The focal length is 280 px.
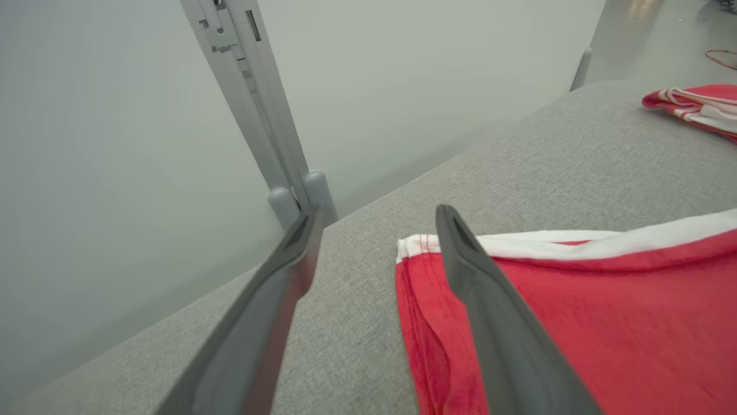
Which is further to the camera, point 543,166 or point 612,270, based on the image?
point 543,166

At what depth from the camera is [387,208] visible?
28.2 cm

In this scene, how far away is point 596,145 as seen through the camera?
0.314 meters

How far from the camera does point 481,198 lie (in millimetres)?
270

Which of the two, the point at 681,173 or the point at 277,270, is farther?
the point at 681,173

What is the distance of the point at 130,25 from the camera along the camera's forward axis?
0.284 meters

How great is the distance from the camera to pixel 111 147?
334 millimetres

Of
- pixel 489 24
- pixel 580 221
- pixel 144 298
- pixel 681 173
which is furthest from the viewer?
pixel 489 24

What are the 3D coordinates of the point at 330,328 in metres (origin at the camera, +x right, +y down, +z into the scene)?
(-0.026, 0.087, 0.186)

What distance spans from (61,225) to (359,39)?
48.4cm

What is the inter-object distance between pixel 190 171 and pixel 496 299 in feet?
1.463

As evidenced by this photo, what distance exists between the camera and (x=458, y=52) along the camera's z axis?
21.10 inches

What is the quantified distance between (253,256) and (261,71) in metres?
0.339

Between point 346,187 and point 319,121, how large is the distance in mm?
157

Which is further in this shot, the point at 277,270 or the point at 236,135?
the point at 236,135

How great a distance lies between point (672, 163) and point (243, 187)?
550 millimetres

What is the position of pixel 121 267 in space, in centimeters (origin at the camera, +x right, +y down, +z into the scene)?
(-38.5, 10.9, 42.3)

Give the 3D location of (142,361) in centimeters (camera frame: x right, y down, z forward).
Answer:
(-16.0, 11.6, 19.0)

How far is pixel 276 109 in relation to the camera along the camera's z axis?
0.419 meters

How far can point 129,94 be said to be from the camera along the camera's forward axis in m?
0.316

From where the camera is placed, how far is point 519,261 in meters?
0.210

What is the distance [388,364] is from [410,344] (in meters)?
0.018

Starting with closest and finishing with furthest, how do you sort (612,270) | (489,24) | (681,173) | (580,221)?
1. (612,270)
2. (580,221)
3. (681,173)
4. (489,24)
